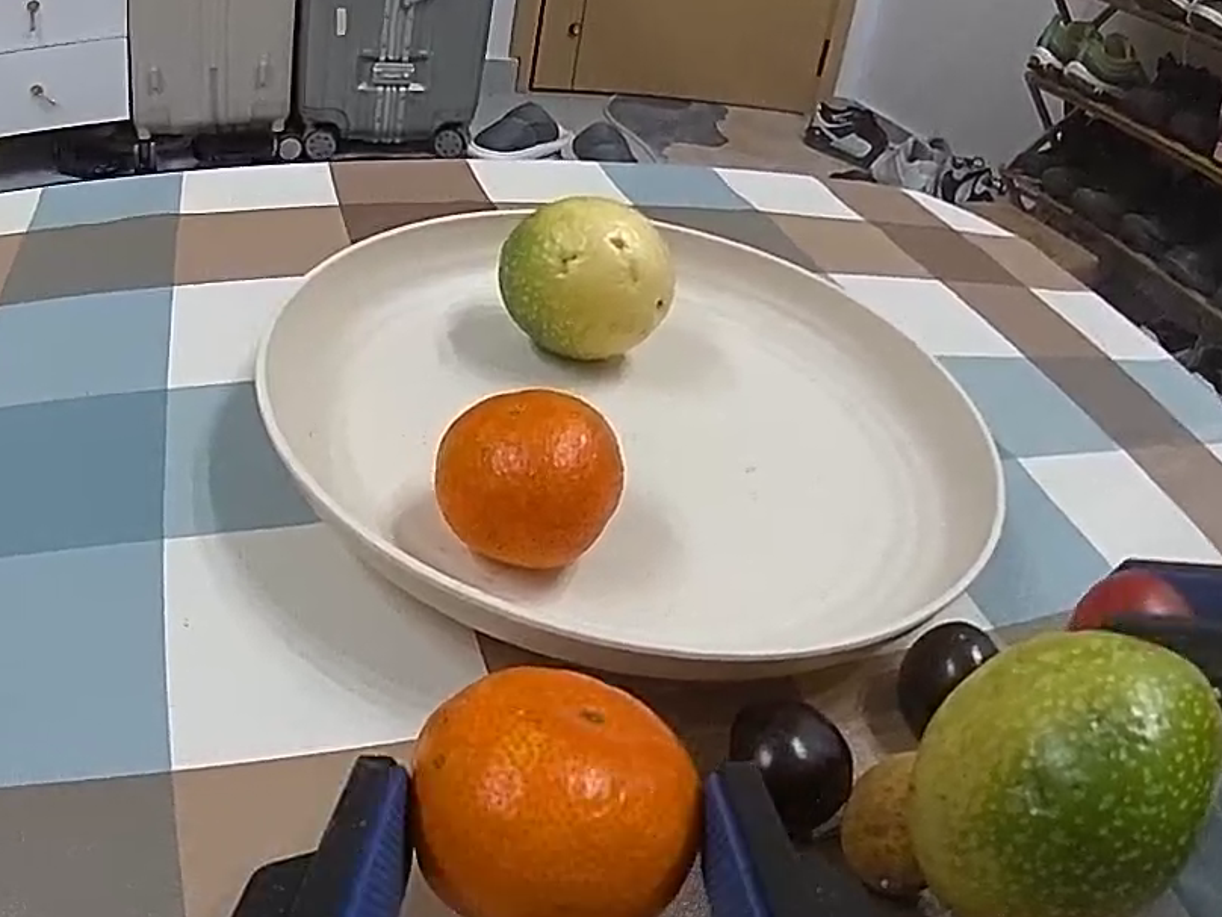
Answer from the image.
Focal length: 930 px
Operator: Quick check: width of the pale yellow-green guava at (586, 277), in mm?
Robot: 53 mm
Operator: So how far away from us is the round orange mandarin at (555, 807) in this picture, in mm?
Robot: 102 mm
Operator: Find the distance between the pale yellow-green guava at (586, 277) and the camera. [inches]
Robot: 10.7 in
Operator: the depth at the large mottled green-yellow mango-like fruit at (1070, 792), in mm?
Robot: 122 mm
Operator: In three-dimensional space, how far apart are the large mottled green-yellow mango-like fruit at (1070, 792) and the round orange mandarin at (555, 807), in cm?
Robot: 8.1 cm
